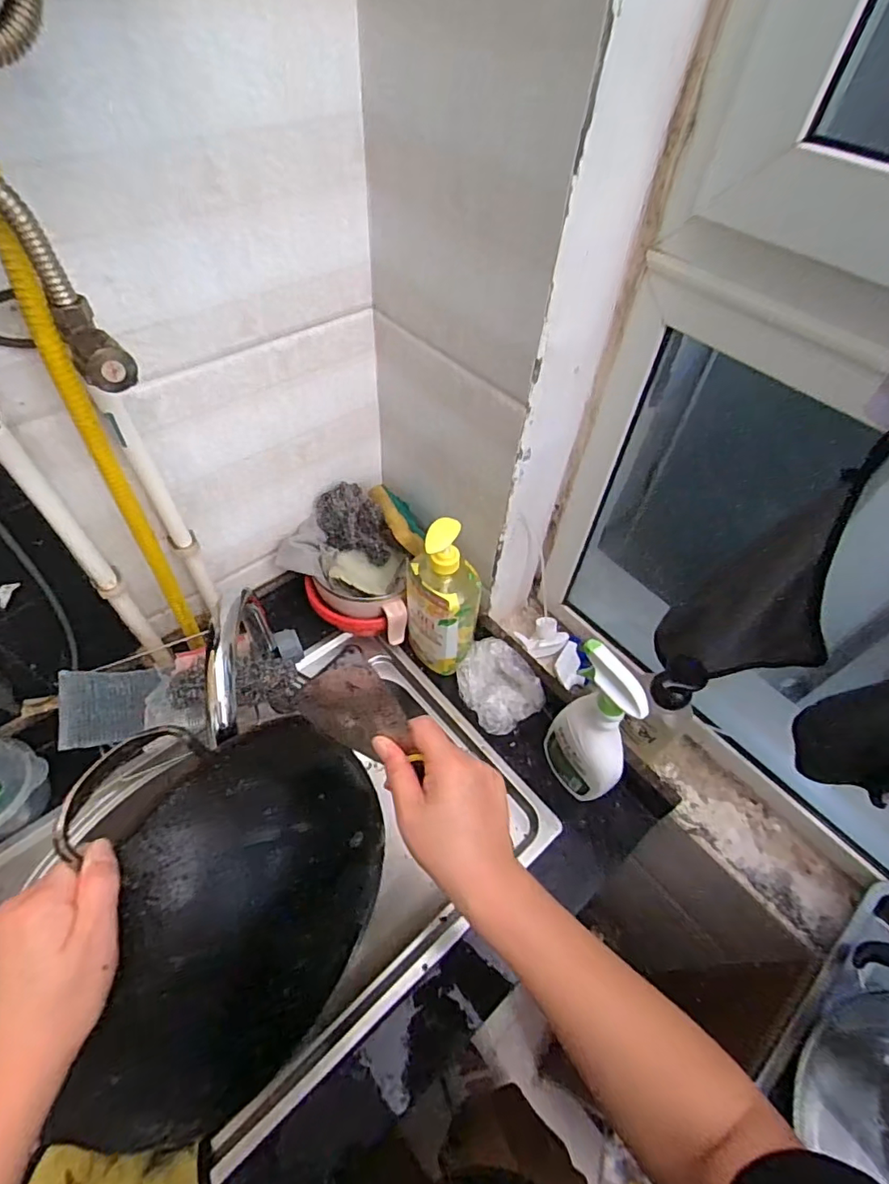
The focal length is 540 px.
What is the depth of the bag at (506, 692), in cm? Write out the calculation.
Opposite edges: (472, 644), (528, 718)
Actual span ≈ 13.2 cm
Span in the image = √((528 − 472)² + (718 − 644)²) = 93 px
Distance from the camera = focal length × actual span ÷ span in the image = 540 × 13.2 ÷ 93 = 76.6 cm
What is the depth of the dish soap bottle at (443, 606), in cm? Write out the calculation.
Opposite edges: (443, 517), (443, 676)
Actual span ≈ 20.9 cm
Span in the image = 676 − 517 = 159 px
Distance from the camera = focal length × actual span ÷ span in the image = 540 × 20.9 ÷ 159 = 71.0 cm
